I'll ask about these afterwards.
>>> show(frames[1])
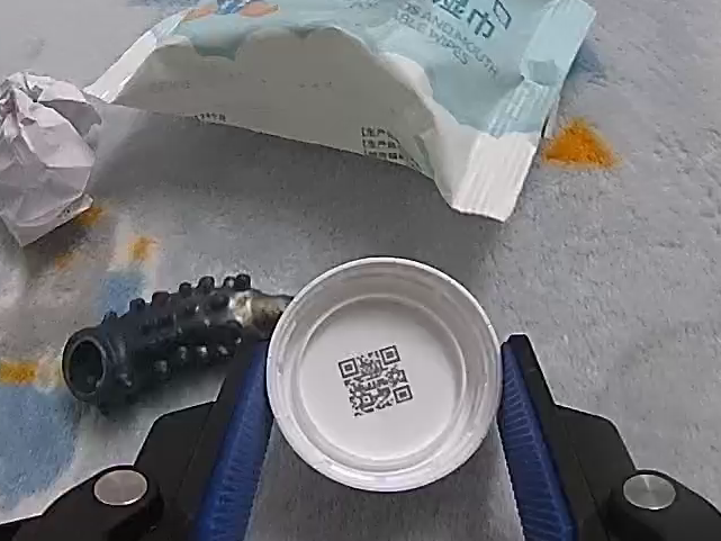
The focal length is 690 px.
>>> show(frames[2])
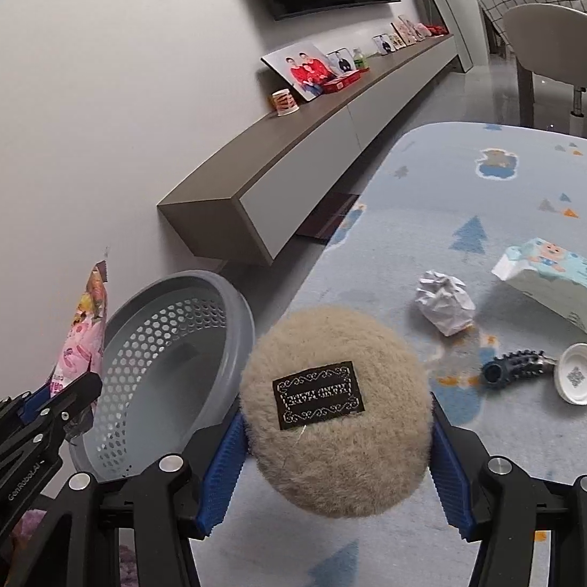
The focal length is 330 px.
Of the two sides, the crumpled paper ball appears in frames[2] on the right.
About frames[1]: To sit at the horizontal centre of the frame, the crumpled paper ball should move right.
